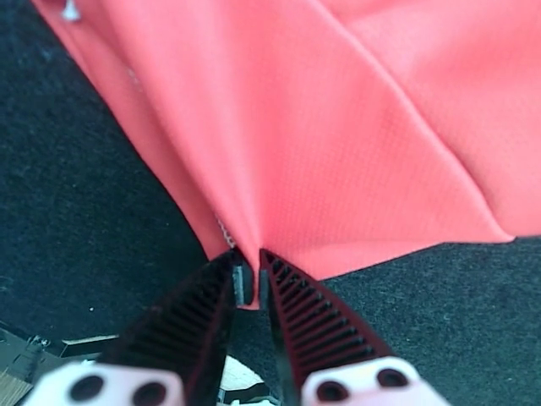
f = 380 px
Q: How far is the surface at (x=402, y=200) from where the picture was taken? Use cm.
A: Roughly 12 centimetres.
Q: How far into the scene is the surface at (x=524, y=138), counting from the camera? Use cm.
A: Roughly 10 centimetres.
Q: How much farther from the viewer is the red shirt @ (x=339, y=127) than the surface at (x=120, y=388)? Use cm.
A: Roughly 4 centimetres.
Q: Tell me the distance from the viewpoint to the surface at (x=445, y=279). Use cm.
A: Roughly 14 centimetres.
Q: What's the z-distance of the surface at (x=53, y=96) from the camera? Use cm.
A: Roughly 11 centimetres.
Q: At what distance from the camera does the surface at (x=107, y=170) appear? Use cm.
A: Roughly 12 centimetres.
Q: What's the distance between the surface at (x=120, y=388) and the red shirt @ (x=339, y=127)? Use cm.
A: Roughly 8 centimetres.
